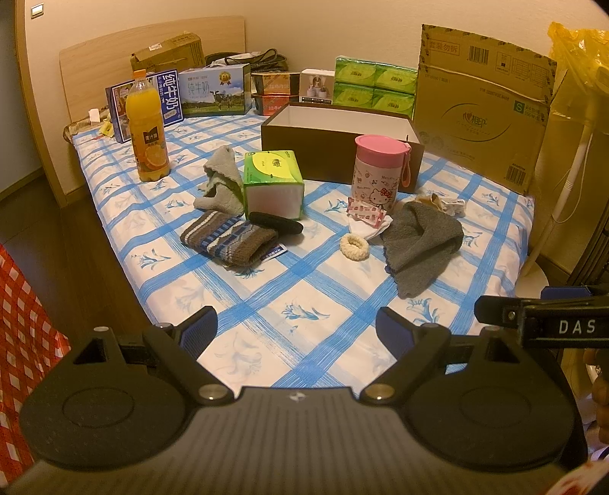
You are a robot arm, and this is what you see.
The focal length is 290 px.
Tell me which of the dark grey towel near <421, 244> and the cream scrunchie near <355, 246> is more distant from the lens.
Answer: My answer is the cream scrunchie.
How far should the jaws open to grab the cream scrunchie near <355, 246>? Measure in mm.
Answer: Something like 51 millimetres.
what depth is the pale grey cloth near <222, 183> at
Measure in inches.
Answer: Depth: 19.2 inches.
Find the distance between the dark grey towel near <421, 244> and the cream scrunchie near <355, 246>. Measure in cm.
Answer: I get 10.8 centimetres.
